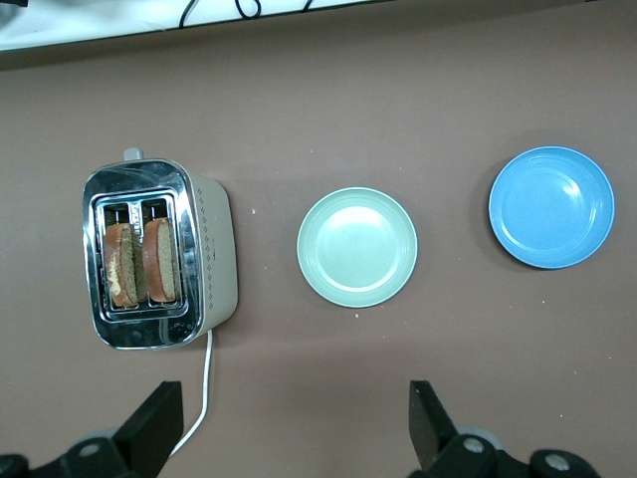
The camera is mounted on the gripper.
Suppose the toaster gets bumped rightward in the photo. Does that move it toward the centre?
yes
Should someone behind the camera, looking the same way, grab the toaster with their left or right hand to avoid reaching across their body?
left
